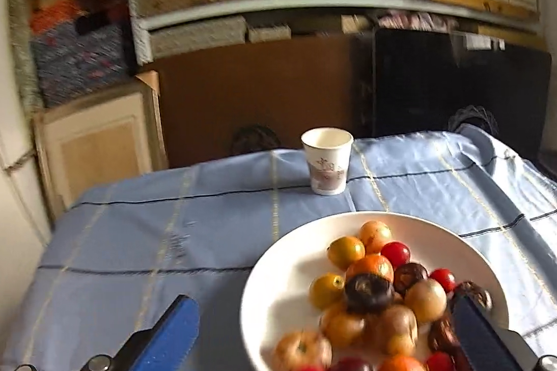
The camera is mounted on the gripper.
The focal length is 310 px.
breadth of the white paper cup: 0.061 m.
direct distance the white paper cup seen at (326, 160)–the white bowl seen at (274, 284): 0.195 m.
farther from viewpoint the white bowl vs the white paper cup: The white paper cup.
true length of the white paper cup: 0.103 m.
